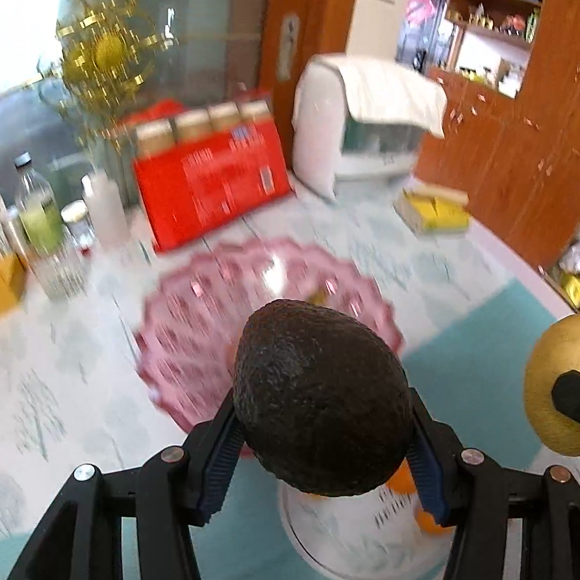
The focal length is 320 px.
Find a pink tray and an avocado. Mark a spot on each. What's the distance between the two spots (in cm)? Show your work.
Pink tray: at (196, 315), depth ≈ 35.5 cm
Avocado: at (321, 389), depth ≈ 8.0 cm
Gap across the image ≈ 14.7 cm
Depth gap = 35.5 − 8.0 = 27.5 cm
Distance = √(gap across the image² + depth gap²) = √(14.7² + 27.5²) = 31.2 cm
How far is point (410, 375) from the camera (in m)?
0.378
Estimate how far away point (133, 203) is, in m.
0.542
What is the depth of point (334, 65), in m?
0.399
